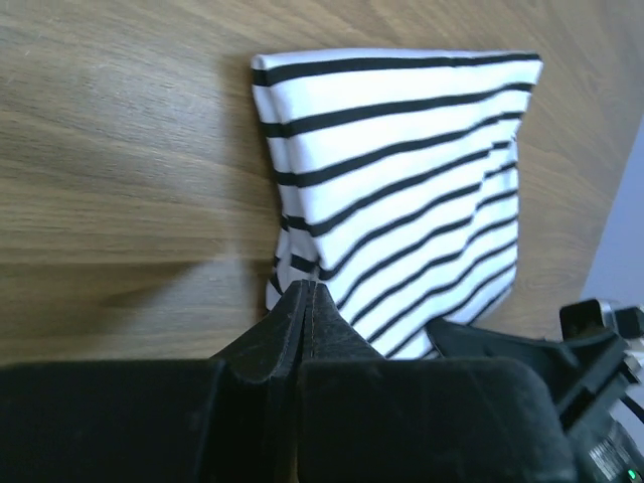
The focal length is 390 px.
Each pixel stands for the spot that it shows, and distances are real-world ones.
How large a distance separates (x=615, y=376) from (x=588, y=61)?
296 millimetres

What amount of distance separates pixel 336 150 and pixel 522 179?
244mm

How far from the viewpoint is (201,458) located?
3.4cm

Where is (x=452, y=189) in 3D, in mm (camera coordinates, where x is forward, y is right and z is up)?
(244, 79, 36)

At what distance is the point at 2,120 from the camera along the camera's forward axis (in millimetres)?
104

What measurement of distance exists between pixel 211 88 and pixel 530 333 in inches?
19.06

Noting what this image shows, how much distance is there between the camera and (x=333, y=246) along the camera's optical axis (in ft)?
0.58

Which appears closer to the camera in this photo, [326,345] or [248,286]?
[326,345]

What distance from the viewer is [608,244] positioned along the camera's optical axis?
24.14 inches

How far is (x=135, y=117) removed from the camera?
0.12 metres

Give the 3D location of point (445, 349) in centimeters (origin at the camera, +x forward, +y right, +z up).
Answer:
(24.1, 7.4, -6.3)

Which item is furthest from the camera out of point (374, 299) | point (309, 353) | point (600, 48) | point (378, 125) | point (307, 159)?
point (600, 48)

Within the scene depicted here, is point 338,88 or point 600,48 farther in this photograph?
point 600,48

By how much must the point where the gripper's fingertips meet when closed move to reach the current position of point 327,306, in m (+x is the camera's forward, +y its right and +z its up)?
(-0.036, 0.007, -0.001)

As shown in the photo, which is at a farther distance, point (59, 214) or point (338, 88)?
point (338, 88)

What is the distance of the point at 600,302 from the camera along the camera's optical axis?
0.30m

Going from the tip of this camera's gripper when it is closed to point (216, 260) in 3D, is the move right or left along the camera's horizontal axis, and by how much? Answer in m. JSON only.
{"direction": "left", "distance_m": 0.038}

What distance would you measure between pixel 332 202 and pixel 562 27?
0.932ft

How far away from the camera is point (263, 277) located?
178mm

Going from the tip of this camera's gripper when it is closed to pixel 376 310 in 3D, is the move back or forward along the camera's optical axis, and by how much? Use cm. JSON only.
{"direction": "forward", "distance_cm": 6.6}

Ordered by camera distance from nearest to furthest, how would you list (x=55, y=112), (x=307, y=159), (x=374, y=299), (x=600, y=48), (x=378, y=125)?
1. (x=55, y=112)
2. (x=307, y=159)
3. (x=378, y=125)
4. (x=374, y=299)
5. (x=600, y=48)

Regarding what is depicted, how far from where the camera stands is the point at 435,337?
0.24 metres

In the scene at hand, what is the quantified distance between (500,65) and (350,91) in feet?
0.42

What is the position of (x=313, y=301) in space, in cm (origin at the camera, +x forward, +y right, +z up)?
(11.8, -0.3, -1.6)

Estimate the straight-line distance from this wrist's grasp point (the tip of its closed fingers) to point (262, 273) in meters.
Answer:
0.04

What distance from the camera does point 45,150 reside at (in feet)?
0.37

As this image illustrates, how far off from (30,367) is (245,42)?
0.14 metres
